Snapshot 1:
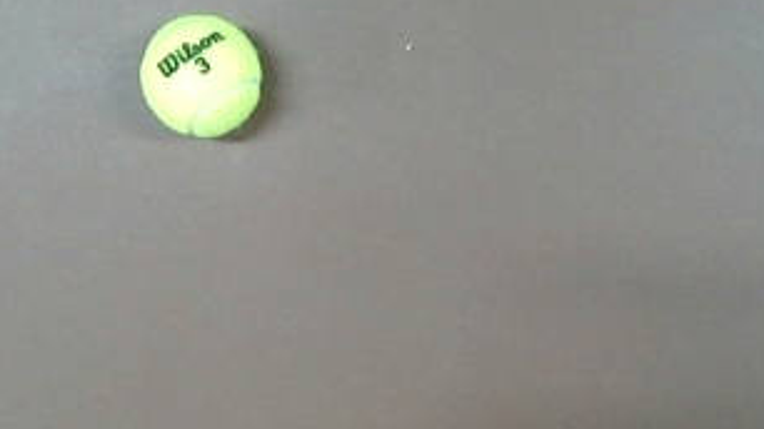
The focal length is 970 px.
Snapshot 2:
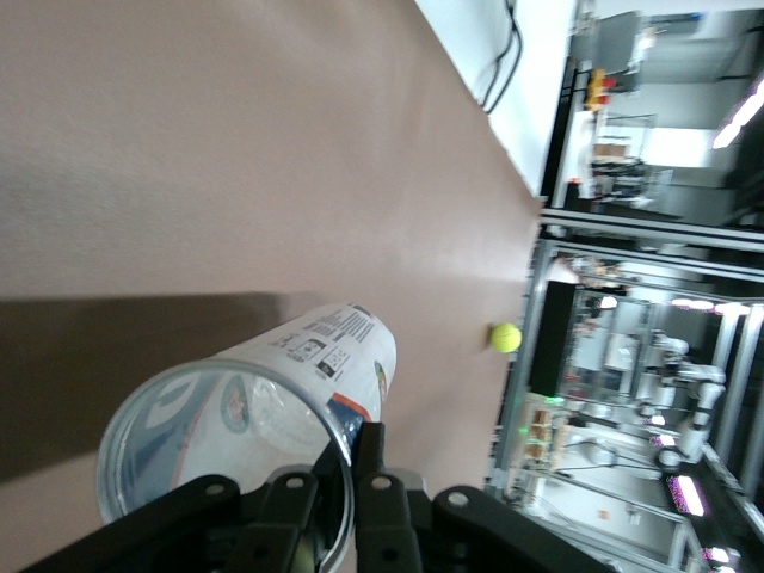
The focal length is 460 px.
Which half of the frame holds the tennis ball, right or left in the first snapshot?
Left.
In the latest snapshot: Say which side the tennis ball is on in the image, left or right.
Right.
